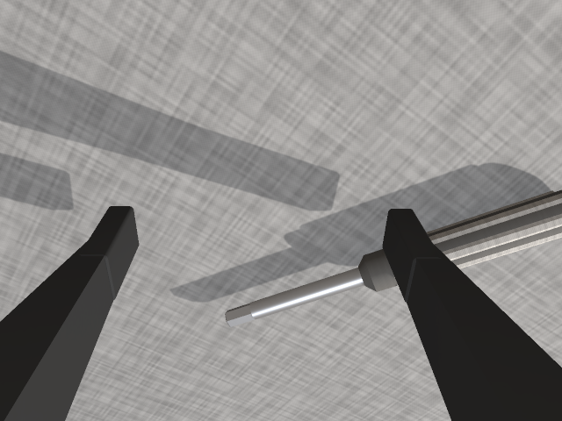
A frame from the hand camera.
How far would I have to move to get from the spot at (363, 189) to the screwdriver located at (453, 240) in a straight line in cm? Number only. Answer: 3.2
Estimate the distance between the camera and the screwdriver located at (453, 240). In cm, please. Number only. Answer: 13.9
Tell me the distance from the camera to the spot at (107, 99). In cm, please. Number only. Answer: 12.1
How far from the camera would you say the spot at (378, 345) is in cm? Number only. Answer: 17.9
